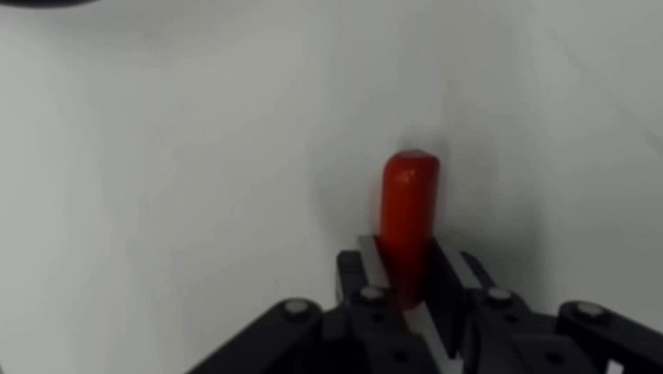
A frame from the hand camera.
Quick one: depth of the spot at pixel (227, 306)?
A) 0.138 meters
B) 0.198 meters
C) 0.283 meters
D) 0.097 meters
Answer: B
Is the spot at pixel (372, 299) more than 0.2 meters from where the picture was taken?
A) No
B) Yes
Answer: A
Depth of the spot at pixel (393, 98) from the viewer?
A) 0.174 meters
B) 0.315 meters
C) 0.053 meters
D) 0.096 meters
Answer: A
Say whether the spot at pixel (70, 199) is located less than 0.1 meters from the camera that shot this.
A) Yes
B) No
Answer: B
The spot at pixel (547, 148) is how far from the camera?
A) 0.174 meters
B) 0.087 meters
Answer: A
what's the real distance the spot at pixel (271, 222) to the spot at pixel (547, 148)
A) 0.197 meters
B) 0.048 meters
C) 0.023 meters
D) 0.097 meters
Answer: D
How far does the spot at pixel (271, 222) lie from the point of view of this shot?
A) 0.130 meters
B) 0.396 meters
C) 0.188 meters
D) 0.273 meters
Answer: C
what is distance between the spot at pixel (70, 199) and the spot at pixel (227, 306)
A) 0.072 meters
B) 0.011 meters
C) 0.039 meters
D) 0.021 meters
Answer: A
